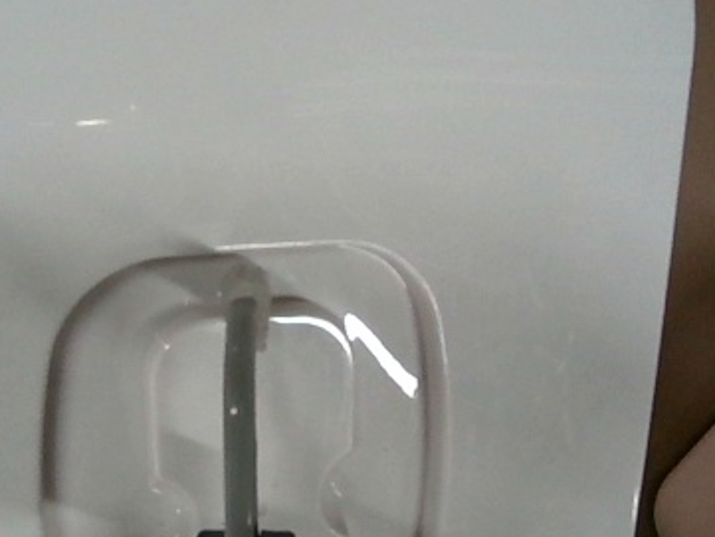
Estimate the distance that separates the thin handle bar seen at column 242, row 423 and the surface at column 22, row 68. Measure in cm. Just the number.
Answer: 8.0
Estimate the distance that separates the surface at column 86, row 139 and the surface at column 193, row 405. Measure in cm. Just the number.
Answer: 6.2
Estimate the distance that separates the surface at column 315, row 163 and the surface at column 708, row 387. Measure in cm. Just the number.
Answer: 46.0
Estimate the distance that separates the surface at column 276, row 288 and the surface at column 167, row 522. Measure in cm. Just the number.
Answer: 6.0
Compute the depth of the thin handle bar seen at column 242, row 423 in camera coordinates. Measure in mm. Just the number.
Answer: 141
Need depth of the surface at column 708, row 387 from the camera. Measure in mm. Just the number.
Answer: 542
